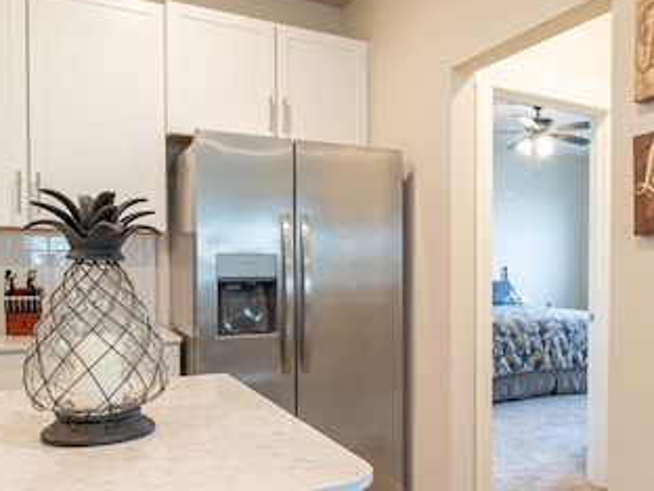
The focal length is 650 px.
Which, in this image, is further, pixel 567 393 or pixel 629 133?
pixel 567 393

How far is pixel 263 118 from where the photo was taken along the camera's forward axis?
3.33m

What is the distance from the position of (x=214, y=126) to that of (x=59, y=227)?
83.8 inches

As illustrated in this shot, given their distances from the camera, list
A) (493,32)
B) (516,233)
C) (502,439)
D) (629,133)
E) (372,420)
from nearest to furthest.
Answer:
1. (629,133)
2. (493,32)
3. (372,420)
4. (502,439)
5. (516,233)

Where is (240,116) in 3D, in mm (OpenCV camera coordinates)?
(-391, -607, 3307)

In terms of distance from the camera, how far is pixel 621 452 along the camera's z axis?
6.04ft

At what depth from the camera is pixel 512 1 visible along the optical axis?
2472mm

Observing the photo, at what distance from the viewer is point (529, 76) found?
3.07 m

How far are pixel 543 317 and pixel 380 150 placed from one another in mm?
3320

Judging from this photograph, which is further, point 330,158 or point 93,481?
point 330,158

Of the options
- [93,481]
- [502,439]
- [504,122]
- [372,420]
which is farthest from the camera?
[504,122]

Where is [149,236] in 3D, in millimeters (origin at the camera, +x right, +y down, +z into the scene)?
(-856, -35, 3476)

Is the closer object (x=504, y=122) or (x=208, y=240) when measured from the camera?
(x=208, y=240)

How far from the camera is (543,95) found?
3110mm

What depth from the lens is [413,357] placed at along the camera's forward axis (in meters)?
3.14

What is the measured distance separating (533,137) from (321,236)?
3.79 m

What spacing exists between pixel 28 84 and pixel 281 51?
111cm

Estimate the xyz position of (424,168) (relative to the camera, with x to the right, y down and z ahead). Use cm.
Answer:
(47, -36, 308)

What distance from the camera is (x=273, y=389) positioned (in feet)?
9.54

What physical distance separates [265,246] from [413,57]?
115cm

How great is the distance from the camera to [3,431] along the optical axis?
1.34 metres

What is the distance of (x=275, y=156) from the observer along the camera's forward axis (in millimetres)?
2981

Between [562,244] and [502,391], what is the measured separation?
383cm
